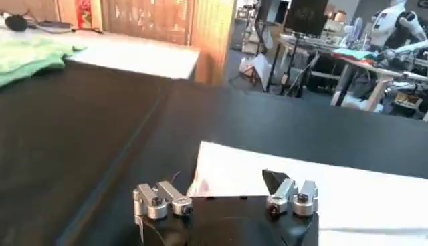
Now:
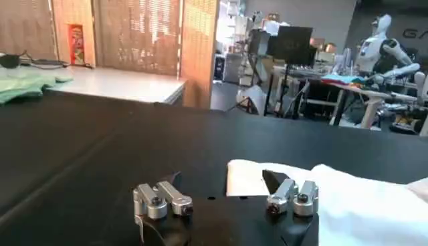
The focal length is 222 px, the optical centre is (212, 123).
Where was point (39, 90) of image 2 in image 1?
[60, 61]
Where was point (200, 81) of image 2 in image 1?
[214, 52]
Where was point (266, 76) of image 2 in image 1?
[272, 44]
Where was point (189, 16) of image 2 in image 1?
out of view
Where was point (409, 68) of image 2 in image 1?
[422, 44]
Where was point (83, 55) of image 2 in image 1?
[90, 17]
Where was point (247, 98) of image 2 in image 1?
[252, 67]
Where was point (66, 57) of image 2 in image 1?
[68, 16]
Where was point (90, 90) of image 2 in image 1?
[108, 61]
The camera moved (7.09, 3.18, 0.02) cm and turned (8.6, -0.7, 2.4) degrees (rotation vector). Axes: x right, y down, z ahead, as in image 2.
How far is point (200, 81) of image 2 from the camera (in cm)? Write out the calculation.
In image 1: (214, 52)
Lens distortion: small
With the camera's turn undone = (214, 52) rotated by (-8.6, 0.7, -2.4) degrees = (214, 87)
Disparity in x = 214 - 200 = 14 px
Pixels from centre = 214 - 212 = 2 px
Depth = (focal length * move right - pixels from centre * move ahead) / disparity = (222 * 7.09 - 2 * 0.02) / 14 = (1573.98 - 0.04) / 14 = 1573.94 / 14 = 112.4 cm
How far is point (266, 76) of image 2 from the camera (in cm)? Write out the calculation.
In image 1: (272, 44)
Lens distortion: small
With the camera's turn undone = (272, 44) rotated by (-8.6, 0.7, -2.4) degrees = (270, 77)
Disparity in x = 270 - 266 = 4 px, too small to triangulate
Estimated depth: about 408.9 cm
